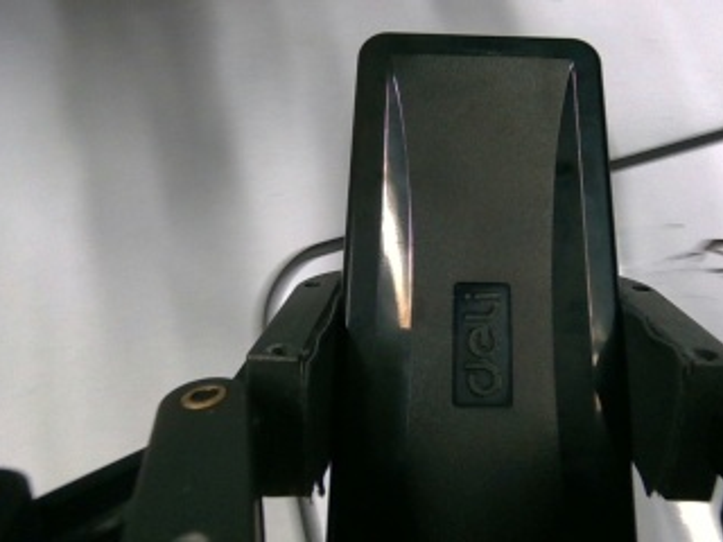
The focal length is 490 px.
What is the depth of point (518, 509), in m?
0.07
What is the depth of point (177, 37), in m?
0.14
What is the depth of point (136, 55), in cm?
13.8
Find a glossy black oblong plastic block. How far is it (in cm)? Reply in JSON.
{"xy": [477, 457], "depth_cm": 7.2}
